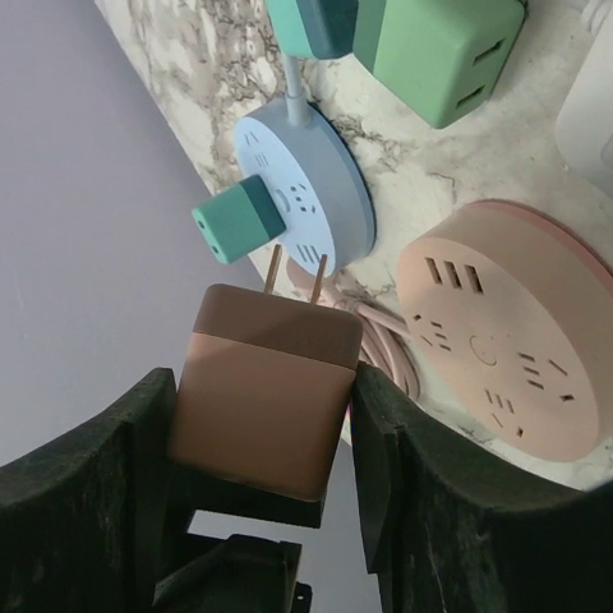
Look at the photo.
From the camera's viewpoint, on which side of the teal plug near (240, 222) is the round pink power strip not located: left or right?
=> Left.
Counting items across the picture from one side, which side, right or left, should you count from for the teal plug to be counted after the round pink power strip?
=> Right.
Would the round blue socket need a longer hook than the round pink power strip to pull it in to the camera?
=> Yes.
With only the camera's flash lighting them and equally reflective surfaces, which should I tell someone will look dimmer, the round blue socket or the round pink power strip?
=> The round blue socket.
